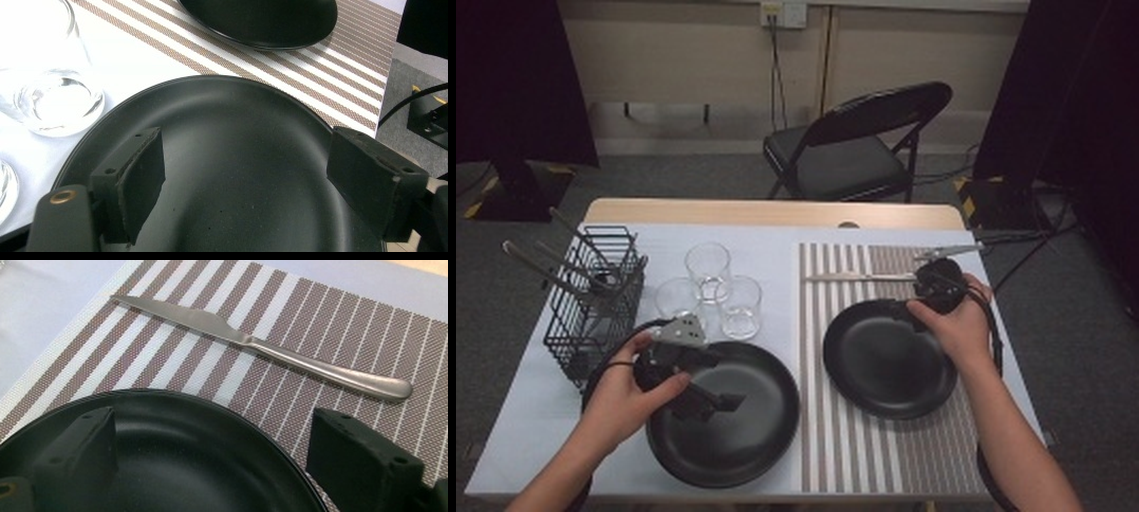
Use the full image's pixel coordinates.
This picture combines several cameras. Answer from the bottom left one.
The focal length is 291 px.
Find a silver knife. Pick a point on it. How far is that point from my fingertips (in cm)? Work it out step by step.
Where the fingertips would meet: pixel (210, 423), depth ≈ 11.2 cm
Silver knife: pixel (251, 342), depth ≈ 21.4 cm
Forward = object depth − fingertip depth = 21.4 − 11.2 = 10.2 cm
Right of the fingertips ≈ 3.8 cm
Down from the fingertips ≈ -5.5 cm
Total distance = √(forward² + right² + down²) = √(10.2² + 3.8² + (-5.5)²) = 12.2 cm
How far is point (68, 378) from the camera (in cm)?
21.8
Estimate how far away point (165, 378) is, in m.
0.211
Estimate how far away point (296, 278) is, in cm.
24.2
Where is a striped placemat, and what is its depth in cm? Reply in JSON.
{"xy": [306, 309], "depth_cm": 22.8}
